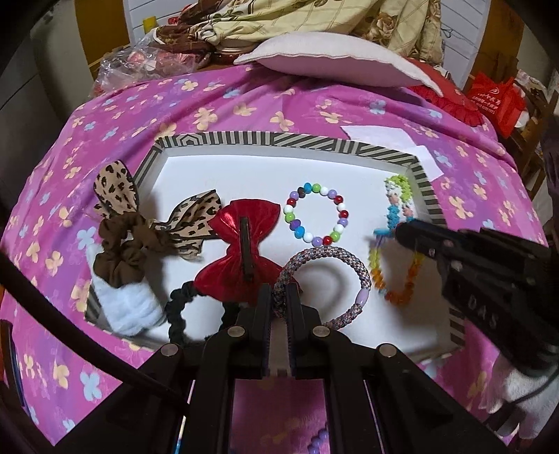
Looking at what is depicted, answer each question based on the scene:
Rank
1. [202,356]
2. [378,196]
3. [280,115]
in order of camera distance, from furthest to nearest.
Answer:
[280,115]
[378,196]
[202,356]

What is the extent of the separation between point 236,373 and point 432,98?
2.309 ft

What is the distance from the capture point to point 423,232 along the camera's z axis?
126mm

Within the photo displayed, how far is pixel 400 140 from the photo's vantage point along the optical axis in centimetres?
29.7

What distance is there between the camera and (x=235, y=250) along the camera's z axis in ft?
0.56

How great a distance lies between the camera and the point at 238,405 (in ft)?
0.41

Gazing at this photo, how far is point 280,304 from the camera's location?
12.2 cm

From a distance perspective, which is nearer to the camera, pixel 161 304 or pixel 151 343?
pixel 151 343

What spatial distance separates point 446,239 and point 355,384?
4.50 inches

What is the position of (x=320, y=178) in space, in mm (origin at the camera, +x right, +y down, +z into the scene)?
(47, -55, 239)

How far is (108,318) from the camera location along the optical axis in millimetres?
118

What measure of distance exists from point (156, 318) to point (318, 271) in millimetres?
142

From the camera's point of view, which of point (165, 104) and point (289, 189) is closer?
point (289, 189)

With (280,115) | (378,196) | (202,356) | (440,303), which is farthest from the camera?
(280,115)

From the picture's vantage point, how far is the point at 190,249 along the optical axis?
0.18m

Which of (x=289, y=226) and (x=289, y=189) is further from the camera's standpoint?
(x=289, y=189)

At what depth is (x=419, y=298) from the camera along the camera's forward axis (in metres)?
0.17

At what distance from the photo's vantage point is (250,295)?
0.512 ft

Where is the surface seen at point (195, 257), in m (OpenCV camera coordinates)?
(-0.078, 0.028, 0.187)

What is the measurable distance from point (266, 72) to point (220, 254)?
41.6 centimetres

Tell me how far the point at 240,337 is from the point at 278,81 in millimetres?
453

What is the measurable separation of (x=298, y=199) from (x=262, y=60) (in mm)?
272

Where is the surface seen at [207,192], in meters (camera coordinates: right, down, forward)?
(-0.066, -0.031, 0.187)
